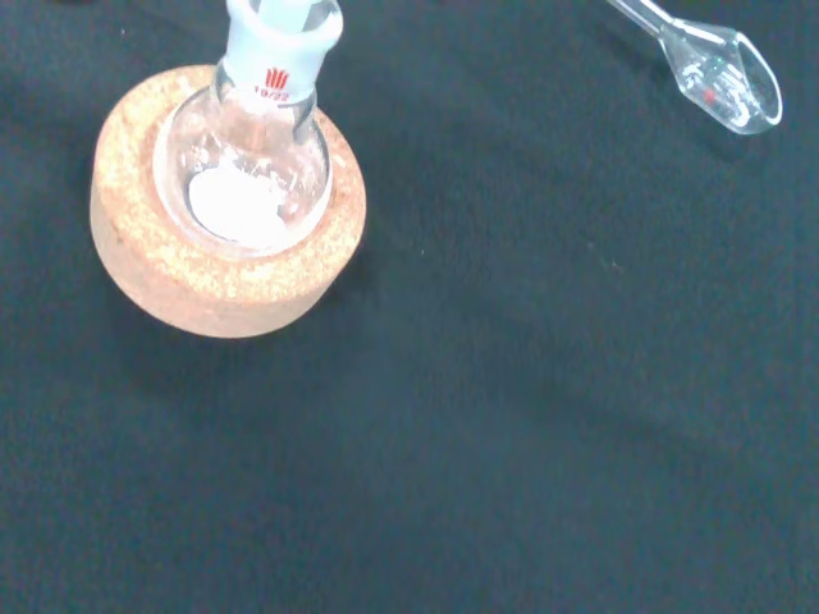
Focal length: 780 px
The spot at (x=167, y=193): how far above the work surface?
Approx. 3.1 centimetres.
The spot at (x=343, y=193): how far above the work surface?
Approx. 3.0 centimetres.
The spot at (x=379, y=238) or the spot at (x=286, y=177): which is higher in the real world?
The spot at (x=286, y=177).
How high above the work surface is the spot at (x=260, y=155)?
Approx. 4.6 centimetres.
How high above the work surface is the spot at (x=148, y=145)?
Approx. 3.1 centimetres.
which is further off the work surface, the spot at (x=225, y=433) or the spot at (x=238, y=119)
The spot at (x=238, y=119).
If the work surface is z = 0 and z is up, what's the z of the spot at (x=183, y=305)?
Approx. 1.6 centimetres.
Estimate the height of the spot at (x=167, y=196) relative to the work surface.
Approx. 3.1 centimetres.
